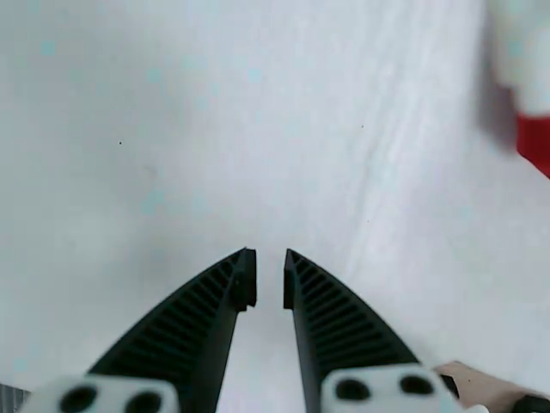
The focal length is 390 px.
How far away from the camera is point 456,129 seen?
6.94 inches

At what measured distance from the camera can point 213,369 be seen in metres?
0.096

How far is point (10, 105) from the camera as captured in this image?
19.3 centimetres

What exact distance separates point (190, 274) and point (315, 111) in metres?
0.107

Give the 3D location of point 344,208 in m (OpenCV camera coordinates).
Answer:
(0.034, 0.002, 0.191)

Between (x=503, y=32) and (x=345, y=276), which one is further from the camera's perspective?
(x=345, y=276)

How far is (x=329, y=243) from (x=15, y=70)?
0.575 ft

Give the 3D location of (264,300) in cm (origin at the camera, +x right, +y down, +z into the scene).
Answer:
(-0.6, 5.1, 20.9)

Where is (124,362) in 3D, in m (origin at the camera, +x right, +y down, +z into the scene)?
(-0.032, 0.034, 0.084)

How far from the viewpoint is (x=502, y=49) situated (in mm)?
166

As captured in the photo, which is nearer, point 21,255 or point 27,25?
point 27,25

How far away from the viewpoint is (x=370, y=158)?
0.183m

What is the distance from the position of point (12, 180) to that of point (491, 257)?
24.7 cm

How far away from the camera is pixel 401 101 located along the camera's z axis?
17.5 cm

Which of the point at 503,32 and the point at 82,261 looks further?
the point at 82,261

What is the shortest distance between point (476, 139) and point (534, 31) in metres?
0.049

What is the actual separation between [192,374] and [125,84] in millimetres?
148

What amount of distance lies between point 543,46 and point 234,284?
0.533 feet

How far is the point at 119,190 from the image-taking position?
0.199m

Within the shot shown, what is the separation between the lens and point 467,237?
189mm

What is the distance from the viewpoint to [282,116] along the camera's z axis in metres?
0.182
